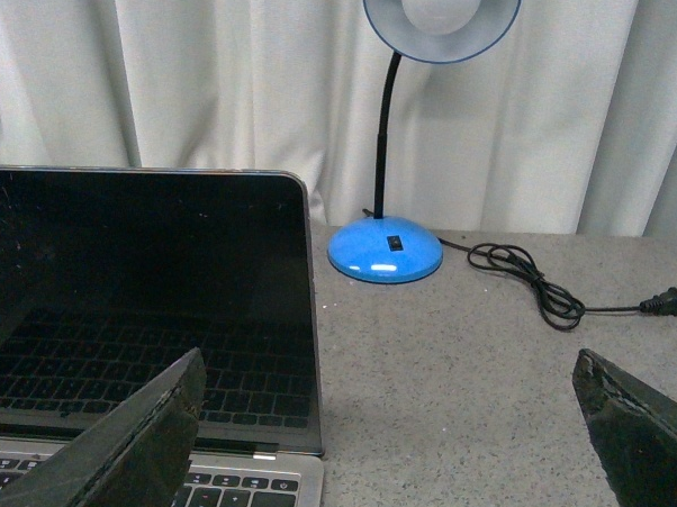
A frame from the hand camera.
Along the camera's viewing axis, the point at (204, 449) is 0.326 meters out.
The image puts the point at (309, 369) at a depth of 0.264 meters.
Along the camera's viewing axis, the point at (96, 117) is 0.595 meters out.
The point at (115, 48) lies at roughly 0.564 meters from the camera.
The nearer to the camera, of the point at (515, 207) and the point at (625, 306), is the point at (625, 306).
The estimated depth of the point at (577, 75) from the camera is 0.525 meters.
The vector from the point at (115, 48) to the point at (515, 207) has a length of 0.567 meters.
